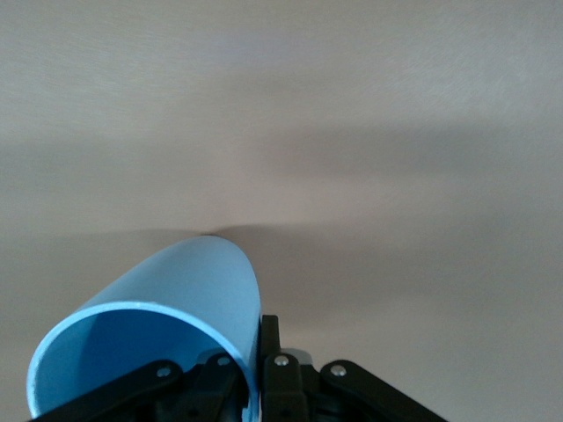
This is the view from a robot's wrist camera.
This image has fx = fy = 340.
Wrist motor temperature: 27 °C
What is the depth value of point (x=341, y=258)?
9 inches
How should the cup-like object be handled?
Grip its wall gently and keep it steady so it doesn't slip or get squashed.
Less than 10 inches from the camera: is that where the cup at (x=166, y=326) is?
Yes
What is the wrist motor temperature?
27 °C
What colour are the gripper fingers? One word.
Black
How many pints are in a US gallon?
8 pints
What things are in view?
A light blue cup-like object, black gripper fingers with metal screws, and a plain greyish surface.
